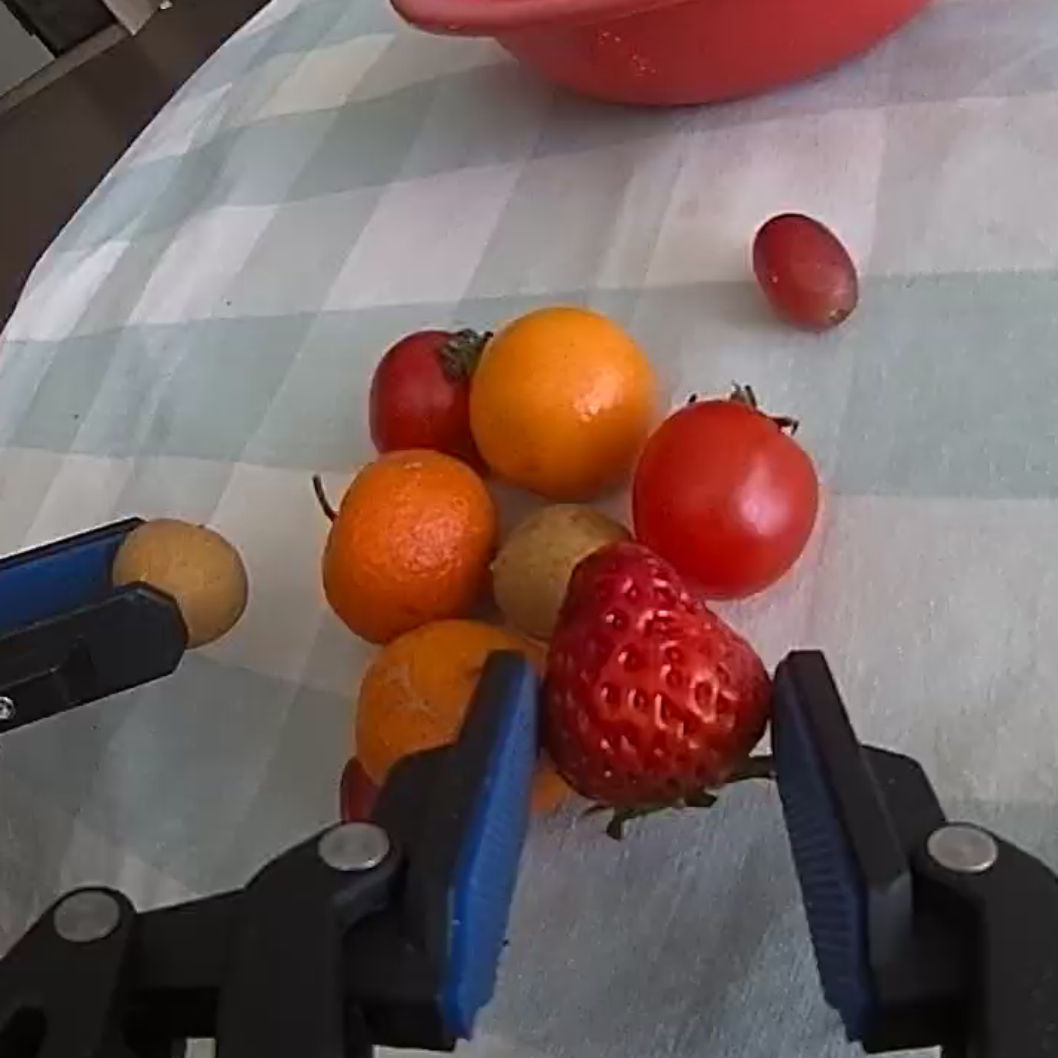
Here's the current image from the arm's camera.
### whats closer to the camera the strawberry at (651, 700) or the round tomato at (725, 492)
The strawberry

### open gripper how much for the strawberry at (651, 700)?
~3.1 cm

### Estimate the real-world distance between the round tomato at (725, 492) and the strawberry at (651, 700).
~4.4 cm

